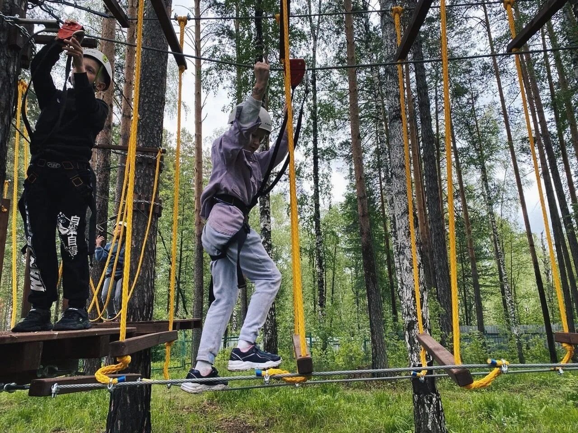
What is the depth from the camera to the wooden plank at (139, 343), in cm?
185.5
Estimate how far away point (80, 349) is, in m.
1.904
